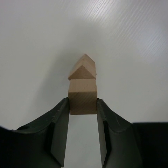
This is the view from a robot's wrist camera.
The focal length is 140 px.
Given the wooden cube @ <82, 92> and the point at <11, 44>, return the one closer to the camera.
The wooden cube @ <82, 92>.
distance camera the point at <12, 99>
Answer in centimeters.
35.3 centimeters.
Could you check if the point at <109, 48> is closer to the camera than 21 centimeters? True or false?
False.
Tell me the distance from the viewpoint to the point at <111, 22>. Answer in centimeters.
27.4 centimeters.
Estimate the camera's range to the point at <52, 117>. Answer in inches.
3.6 inches.
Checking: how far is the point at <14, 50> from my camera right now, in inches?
11.9 inches.
